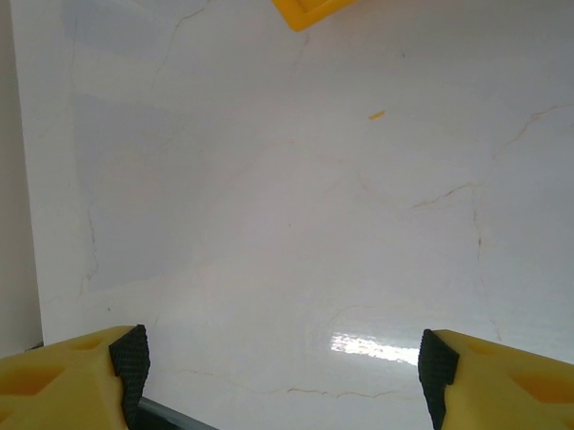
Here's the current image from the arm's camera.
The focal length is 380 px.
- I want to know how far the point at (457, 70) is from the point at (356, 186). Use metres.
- 0.096 metres
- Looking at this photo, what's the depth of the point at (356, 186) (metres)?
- 0.270 metres
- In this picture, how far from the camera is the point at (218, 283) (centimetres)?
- 36.0 centimetres
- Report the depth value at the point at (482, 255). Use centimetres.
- 22.6 centimetres
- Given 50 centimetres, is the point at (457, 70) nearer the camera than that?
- yes
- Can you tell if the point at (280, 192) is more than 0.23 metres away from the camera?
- yes
